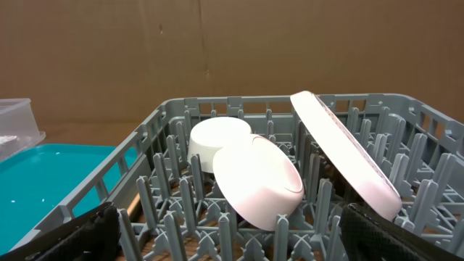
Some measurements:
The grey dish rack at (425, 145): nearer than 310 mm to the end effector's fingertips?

no

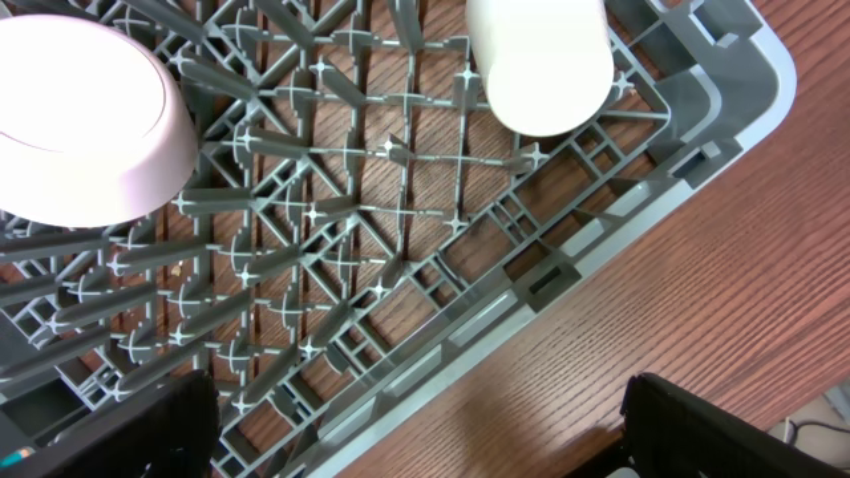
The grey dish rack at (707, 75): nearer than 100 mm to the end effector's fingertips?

no

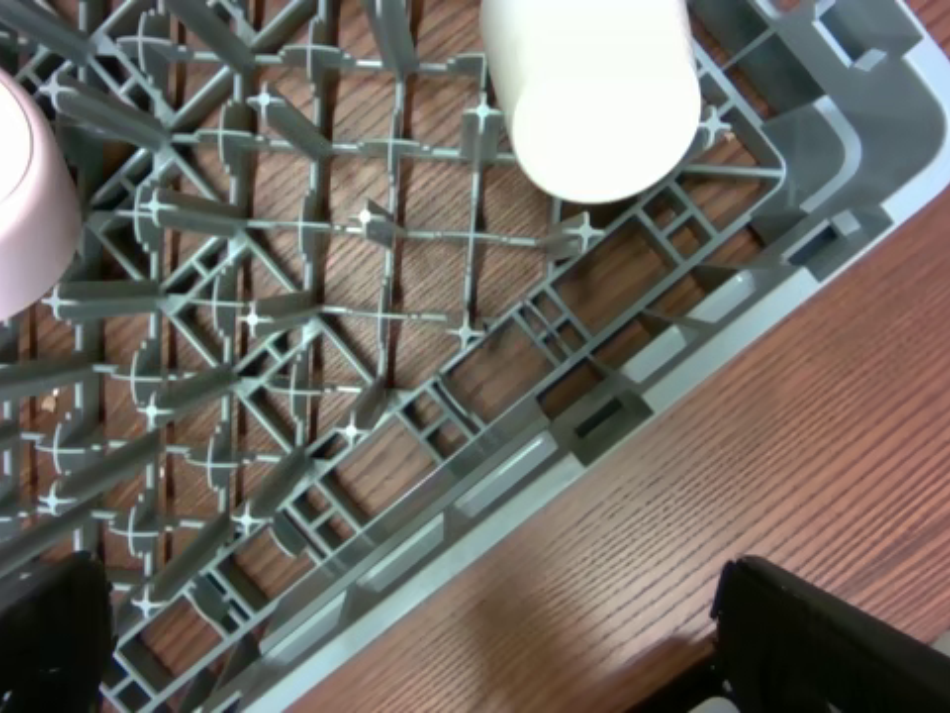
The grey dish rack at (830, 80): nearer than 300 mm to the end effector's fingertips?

yes

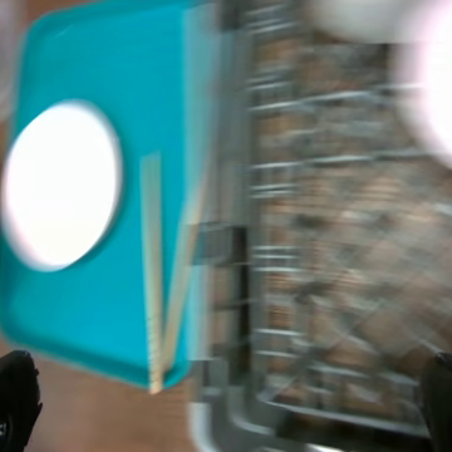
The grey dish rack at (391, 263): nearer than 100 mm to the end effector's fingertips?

no

